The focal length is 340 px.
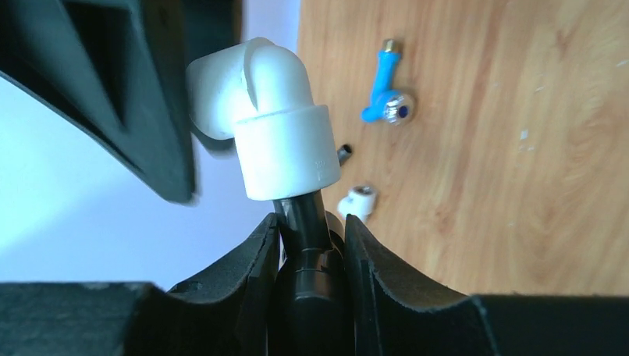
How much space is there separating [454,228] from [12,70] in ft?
1.191

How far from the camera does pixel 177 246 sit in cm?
73.2

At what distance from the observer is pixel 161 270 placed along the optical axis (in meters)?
0.734

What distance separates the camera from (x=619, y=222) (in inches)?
9.12

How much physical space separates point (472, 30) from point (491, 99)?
7.2 cm

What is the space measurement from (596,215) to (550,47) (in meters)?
0.134

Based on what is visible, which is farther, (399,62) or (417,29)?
(399,62)

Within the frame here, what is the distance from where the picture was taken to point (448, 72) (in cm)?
35.3

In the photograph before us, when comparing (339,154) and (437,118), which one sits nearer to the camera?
(437,118)

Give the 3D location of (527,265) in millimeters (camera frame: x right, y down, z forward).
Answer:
(186, 76, 290)

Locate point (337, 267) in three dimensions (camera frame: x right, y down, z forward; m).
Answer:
(0.008, 0.029, 0.111)

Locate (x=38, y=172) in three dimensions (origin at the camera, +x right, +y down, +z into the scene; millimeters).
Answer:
(-482, -9, 585)

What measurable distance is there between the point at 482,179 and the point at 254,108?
28.4 cm

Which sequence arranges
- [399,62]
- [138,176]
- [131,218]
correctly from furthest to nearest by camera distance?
[131,218] > [399,62] > [138,176]

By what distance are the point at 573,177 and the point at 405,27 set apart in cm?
25.1

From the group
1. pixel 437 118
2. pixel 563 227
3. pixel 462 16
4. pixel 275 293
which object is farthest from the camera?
pixel 437 118

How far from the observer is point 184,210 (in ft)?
2.343

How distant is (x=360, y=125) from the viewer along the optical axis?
0.498 m

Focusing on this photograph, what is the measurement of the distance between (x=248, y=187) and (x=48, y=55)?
78mm

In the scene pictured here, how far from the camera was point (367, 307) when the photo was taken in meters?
0.075

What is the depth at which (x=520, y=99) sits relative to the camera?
0.942 feet

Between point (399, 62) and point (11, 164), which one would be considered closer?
point (399, 62)

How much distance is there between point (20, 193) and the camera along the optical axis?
1.914ft
